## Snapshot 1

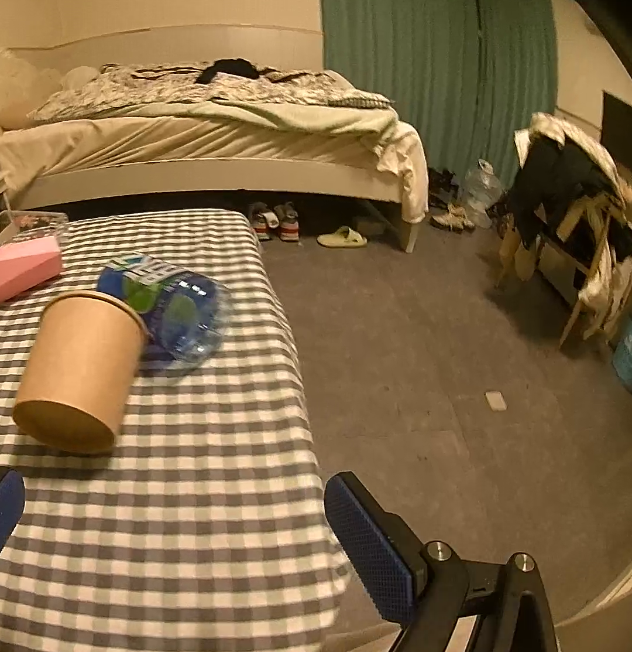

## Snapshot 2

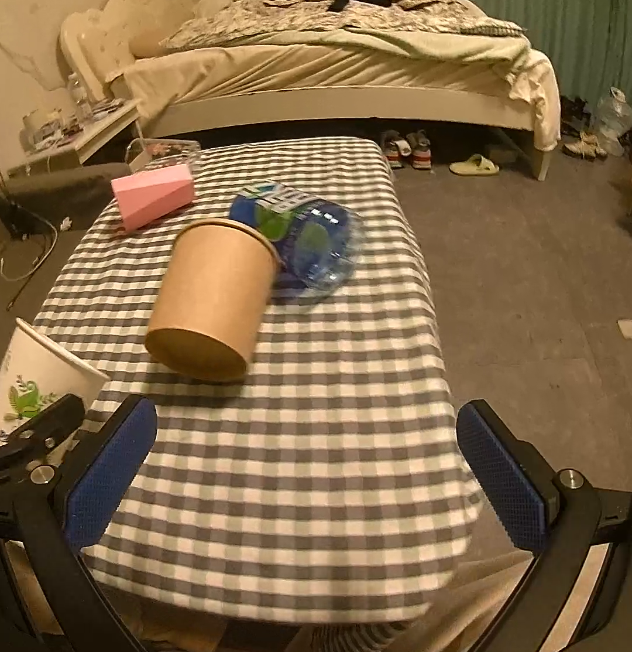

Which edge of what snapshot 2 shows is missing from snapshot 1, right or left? Left.
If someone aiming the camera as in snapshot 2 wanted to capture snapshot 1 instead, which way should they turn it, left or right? Right.
